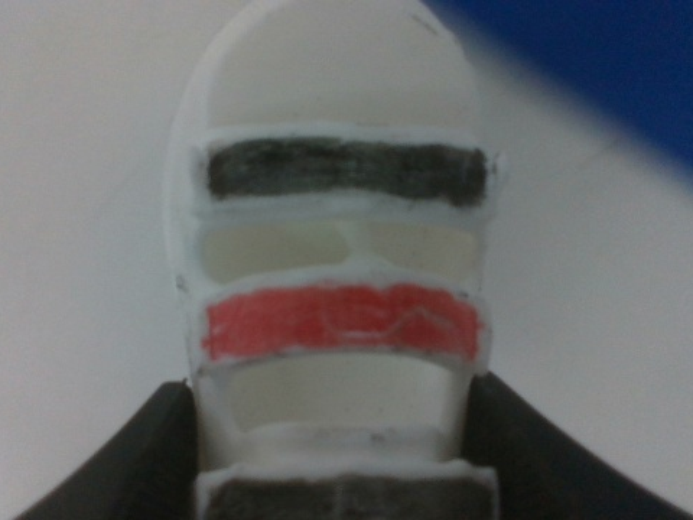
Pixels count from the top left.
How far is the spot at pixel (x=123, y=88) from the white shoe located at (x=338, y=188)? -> 100 millimetres
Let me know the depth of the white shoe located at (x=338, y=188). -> 89 millimetres
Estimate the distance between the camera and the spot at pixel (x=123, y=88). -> 165 millimetres
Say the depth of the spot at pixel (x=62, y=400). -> 183 millimetres
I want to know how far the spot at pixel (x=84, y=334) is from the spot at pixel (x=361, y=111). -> 122 millimetres
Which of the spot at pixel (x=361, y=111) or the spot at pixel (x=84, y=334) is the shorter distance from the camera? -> The spot at pixel (x=361, y=111)
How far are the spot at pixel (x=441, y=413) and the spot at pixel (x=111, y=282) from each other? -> 113 millimetres
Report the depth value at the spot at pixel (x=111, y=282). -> 176 millimetres
